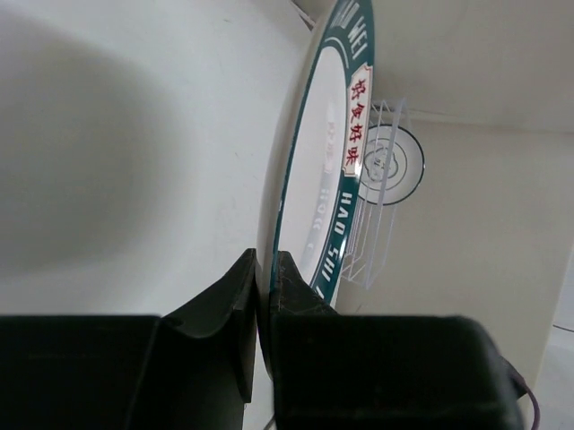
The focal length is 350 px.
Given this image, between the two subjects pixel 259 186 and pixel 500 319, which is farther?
pixel 500 319

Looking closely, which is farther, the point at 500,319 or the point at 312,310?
the point at 500,319

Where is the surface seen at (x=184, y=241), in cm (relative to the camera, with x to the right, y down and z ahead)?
(-9.2, 2.2, 33.8)

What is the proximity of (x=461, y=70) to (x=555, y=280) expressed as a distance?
646mm

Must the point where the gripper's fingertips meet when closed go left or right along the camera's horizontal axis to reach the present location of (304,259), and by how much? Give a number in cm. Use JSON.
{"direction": "right", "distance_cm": 2.0}

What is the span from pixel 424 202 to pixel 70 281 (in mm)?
990

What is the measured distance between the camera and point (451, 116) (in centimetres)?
94.2

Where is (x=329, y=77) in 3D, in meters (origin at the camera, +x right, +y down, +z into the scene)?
(0.025, -0.071, 0.177)

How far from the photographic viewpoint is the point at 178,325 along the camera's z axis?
0.229ft

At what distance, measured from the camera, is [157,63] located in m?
0.27

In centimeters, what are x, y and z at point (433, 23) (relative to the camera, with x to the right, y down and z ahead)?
(22.1, -28.1, 50.1)

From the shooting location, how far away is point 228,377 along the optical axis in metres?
0.06

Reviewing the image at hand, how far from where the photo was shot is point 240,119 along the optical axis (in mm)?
388

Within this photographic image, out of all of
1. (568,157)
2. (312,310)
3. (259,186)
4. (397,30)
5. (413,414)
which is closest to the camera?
(413,414)

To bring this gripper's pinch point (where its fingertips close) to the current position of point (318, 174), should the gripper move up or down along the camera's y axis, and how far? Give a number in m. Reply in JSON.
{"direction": "up", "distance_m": 0.043}

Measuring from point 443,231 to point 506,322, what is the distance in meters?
0.30

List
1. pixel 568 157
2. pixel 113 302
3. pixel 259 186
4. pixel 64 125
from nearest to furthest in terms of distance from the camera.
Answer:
pixel 64 125 < pixel 113 302 < pixel 259 186 < pixel 568 157

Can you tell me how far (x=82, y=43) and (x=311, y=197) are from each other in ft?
0.54

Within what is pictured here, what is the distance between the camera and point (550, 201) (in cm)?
91.1

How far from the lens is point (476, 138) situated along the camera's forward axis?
971mm

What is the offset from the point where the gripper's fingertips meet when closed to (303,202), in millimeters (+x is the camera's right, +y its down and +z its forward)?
(19, -26, 50)

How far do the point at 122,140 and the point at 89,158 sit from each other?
0.03 m

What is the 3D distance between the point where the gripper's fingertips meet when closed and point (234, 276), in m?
0.04

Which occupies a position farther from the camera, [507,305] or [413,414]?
[507,305]

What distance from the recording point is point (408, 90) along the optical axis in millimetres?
808

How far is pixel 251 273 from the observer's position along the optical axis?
0.11m

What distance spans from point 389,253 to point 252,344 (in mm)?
1046
